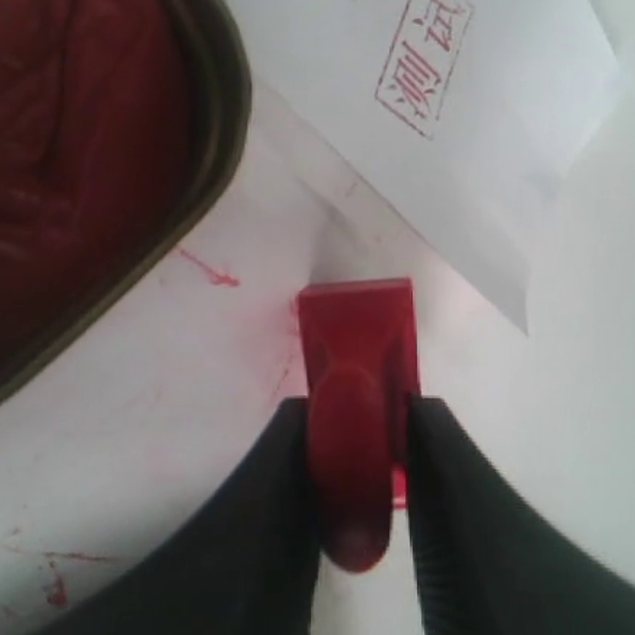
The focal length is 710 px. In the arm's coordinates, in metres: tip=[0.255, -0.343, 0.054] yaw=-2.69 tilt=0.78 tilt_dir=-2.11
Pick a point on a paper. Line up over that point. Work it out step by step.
Paper: pixel (471, 132)
Spot straight below the gripper: (274, 424)
Gap right in the image ≈ 0.057 m
Gap up in the image ≈ 0.066 m
Image right, in the arm's axes = (cos(yaw), sin(yaw)) = (cos(-2.69), sin(-2.69)) = (-0.900, -0.436)
Image up, in the arm's axes = (-sin(yaw), cos(yaw)) = (0.436, -0.900)
Move = gap right × image right + gap up × image up = 0.057 × (-0.900, -0.436) + 0.066 × (0.436, -0.900) = (-0.023, -0.084) m
New position = tip + move = (0.255, -0.343) + (-0.023, -0.084) = (0.232, -0.427) m
Distance to move = √((-0.023)² + (-0.084)²) = 0.087 m
Lined up to begin with (within 0.02 m)? 0.087 ≥ 0.02, so no
